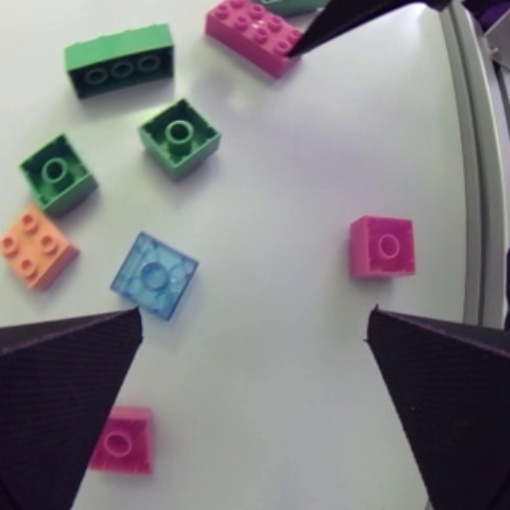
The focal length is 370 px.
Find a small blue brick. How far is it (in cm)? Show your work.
Pixel: (156, 272)
Endpoints: (125, 260), (184, 292)
Size in the image = √((184 − 125)² + (292 − 260)²) = 67 px
True size ≈ 3.2 cm
Depth = focal length × true size / size in the image = 370 × 3.2 / 67 = 17.7 cm
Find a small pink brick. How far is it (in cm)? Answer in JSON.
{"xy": [124, 451], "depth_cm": 13.9}
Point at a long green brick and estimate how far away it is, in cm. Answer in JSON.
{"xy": [119, 60], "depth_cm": 18.5}
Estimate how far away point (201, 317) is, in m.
0.18
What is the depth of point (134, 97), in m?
0.20
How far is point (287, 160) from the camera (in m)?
0.21
